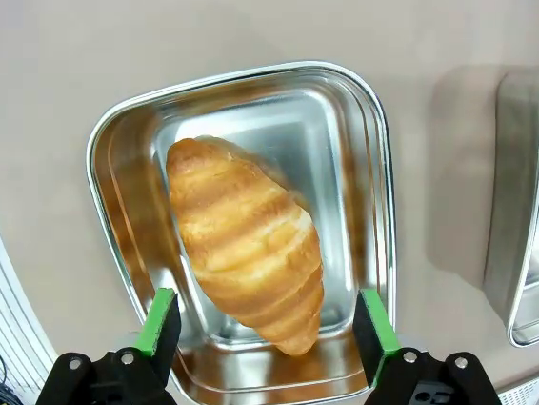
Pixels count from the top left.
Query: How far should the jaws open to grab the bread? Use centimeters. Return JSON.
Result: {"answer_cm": 6.3}
